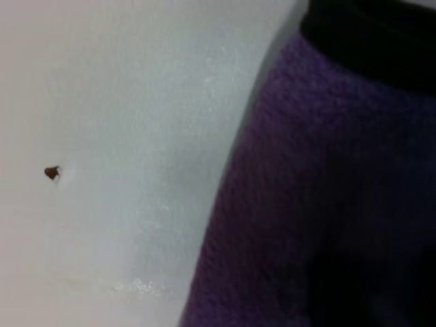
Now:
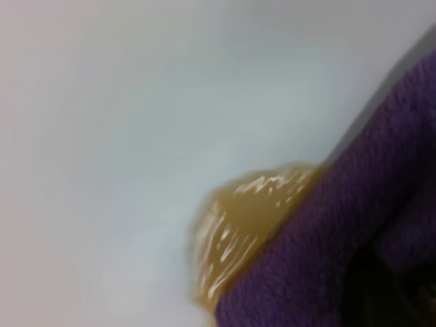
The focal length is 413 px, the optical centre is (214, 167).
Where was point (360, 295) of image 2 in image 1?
on the gripper
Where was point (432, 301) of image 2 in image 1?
on the gripper
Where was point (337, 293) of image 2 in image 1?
on the gripper
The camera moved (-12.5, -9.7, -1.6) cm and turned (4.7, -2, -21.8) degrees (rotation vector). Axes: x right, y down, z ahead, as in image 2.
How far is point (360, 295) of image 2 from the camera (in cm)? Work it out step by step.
In image 1: it moves with the camera, so can't triangulate
Depth ≈ 9.7 cm
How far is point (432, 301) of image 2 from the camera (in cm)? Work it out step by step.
In image 1: it moves with the camera, so can't triangulate
Depth ≈ 10.5 cm
